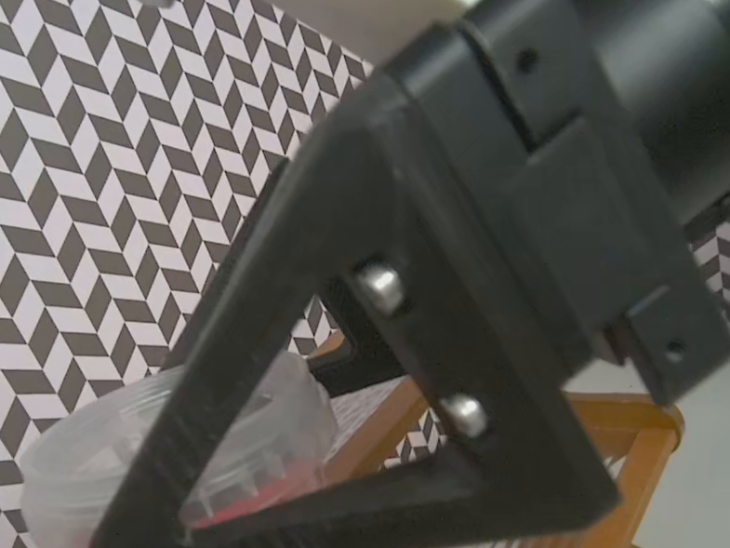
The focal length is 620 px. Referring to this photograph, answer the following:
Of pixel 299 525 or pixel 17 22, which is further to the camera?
pixel 17 22

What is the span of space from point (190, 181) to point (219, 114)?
6.9 centimetres

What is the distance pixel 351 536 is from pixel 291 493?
0.063 ft

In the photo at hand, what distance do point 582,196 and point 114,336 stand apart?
444mm

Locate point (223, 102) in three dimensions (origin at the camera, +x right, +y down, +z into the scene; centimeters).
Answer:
(-13.1, -14.1, 58.1)

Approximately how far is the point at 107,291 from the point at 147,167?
0.341ft

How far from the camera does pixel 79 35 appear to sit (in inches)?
18.55

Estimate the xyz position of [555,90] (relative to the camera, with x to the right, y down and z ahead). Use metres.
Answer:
(0.025, -0.022, 0.096)

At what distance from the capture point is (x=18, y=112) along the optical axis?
429mm

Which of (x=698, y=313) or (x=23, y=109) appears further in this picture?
(x=23, y=109)

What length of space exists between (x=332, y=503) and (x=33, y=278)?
400mm

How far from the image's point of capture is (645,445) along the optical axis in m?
0.40

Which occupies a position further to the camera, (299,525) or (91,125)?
(91,125)

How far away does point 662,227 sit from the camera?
0.342 ft

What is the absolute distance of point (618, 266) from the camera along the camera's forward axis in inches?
4.01

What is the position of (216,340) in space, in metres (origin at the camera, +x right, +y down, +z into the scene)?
(-0.023, 0.010, 0.094)

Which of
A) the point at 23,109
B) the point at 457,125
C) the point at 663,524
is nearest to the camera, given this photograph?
the point at 457,125

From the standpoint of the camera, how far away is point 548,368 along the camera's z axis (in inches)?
3.75

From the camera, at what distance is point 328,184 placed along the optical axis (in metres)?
0.09

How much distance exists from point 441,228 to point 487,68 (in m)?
0.02

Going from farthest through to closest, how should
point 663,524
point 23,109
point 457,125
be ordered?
1. point 663,524
2. point 23,109
3. point 457,125

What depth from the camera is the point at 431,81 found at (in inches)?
3.54

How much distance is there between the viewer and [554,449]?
0.315ft
